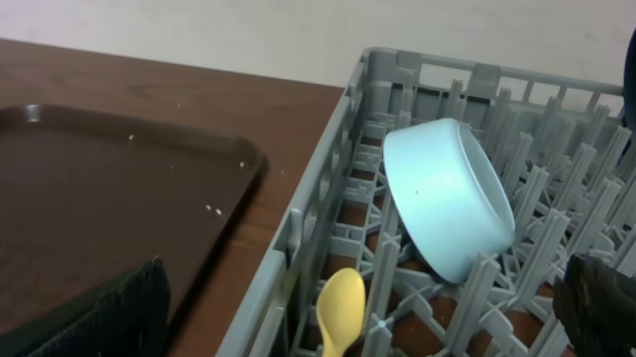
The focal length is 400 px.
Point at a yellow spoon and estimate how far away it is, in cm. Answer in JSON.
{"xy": [340, 299], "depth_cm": 25.1}
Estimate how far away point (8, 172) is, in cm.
35.8
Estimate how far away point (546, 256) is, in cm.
26.6
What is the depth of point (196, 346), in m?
0.25
